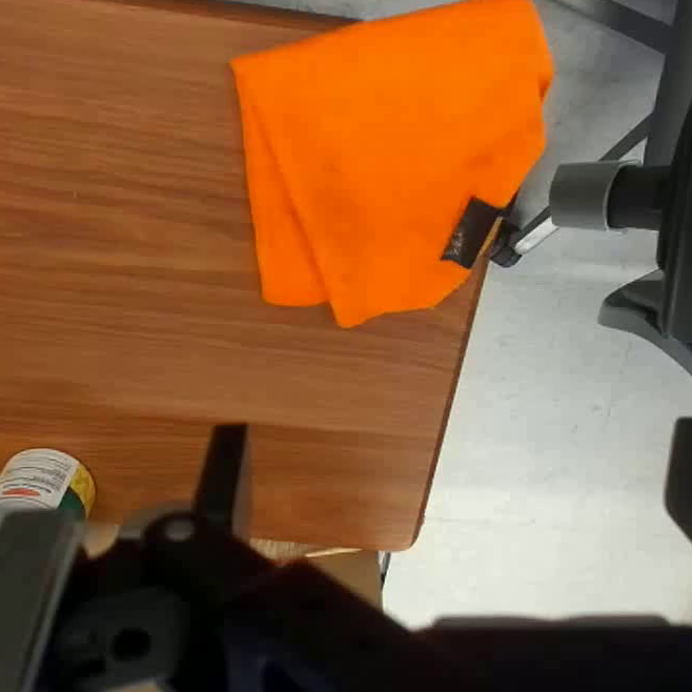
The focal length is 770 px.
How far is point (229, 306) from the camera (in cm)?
47.1
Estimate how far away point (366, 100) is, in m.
0.408
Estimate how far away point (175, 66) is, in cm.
40.6
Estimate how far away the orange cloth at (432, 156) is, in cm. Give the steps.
Physical size ≈ 16.5 cm
Opposite edges: (249, 198), (544, 132)
Size in pixels = √((544 − 249)² + (198 − 132)²) = 302 px
Distance = focal length × physical size ÷ size in pixels = 770 × 16.5 ÷ 302 = 42.1 cm
